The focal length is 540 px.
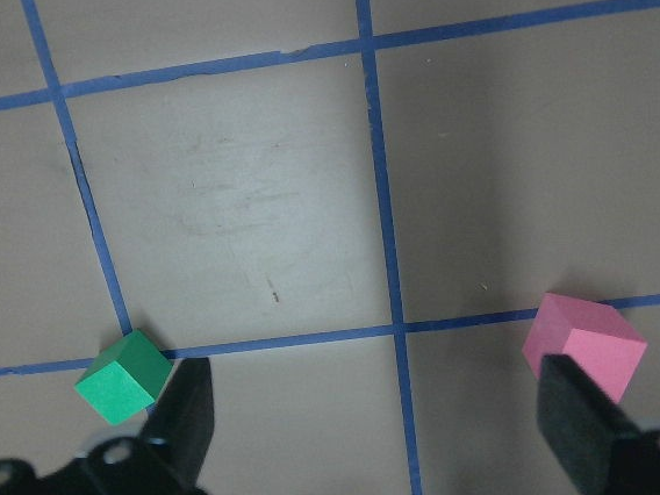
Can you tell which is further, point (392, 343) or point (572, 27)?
point (392, 343)

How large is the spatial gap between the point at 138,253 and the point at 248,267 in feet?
0.30

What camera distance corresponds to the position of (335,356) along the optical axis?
48.6cm

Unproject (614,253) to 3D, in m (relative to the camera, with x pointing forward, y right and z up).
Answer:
(0.441, 0.232, -0.005)

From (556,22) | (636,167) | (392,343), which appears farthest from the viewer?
(392,343)

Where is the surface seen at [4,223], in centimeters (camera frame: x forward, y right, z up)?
(45.2, -27.1, 2.0)

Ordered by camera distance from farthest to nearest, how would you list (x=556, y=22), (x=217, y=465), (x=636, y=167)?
(x=217, y=465), (x=636, y=167), (x=556, y=22)

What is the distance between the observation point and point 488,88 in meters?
0.40

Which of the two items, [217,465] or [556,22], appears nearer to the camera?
[556,22]

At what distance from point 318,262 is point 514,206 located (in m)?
0.16

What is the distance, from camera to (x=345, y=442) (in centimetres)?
51.9

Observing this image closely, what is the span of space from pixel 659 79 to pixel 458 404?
12.35 inches

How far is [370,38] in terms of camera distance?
1.274ft

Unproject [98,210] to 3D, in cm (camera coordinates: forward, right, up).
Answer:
(44.5, -18.9, 3.0)

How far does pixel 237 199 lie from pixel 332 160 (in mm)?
83

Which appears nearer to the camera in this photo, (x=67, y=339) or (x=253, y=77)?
(x=253, y=77)

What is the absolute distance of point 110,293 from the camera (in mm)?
472

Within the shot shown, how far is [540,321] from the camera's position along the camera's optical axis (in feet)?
1.49

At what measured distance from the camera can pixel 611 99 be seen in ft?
1.30

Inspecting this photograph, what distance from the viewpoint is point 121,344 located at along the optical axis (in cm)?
46.8

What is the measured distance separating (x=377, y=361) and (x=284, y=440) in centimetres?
12.4

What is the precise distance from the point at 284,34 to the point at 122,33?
118mm

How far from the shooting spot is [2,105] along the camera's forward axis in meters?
0.42
